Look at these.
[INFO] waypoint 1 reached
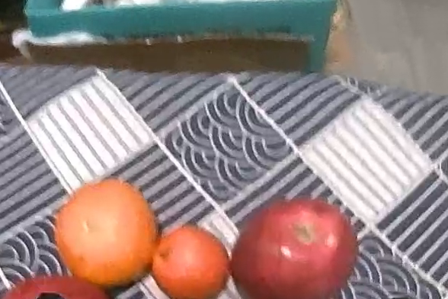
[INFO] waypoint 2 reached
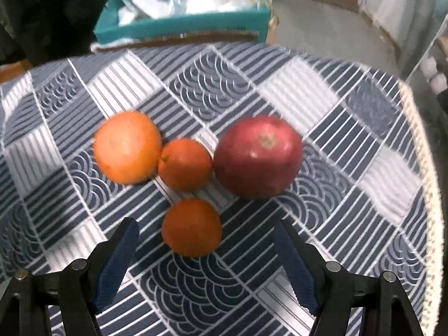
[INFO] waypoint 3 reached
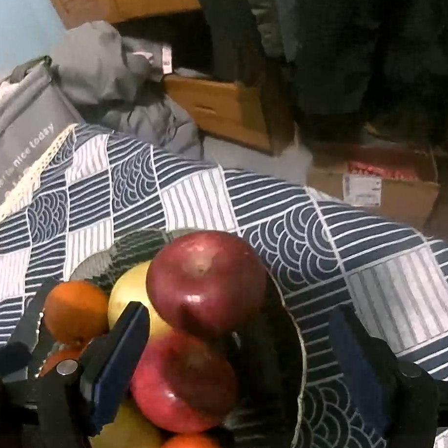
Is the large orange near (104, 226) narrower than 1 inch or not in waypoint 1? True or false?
false
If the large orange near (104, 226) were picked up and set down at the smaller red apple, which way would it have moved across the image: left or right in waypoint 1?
right
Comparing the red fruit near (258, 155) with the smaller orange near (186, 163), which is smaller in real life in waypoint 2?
the smaller orange
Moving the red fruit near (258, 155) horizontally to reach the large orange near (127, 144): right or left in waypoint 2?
left
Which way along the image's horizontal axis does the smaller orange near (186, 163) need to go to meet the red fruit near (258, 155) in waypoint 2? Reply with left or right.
right
